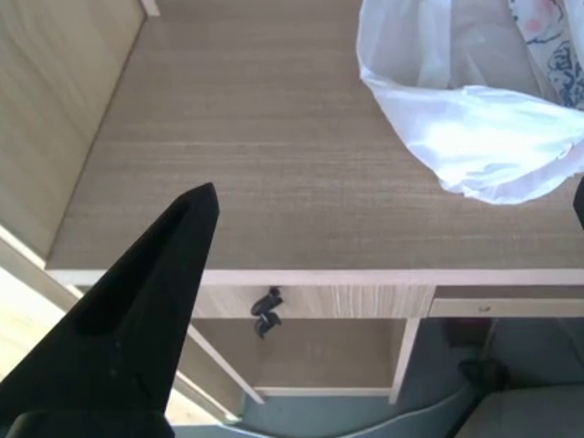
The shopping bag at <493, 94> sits 32 centimeters from the camera.
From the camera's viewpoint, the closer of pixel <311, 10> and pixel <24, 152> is pixel <24, 152>.
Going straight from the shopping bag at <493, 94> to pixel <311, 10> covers 29 centimeters.
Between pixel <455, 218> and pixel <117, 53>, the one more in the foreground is pixel <455, 218>.
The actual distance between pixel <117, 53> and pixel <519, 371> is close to 93 centimeters.
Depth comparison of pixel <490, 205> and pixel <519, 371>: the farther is pixel <519, 371>.
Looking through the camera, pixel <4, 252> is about 36 centimeters away.
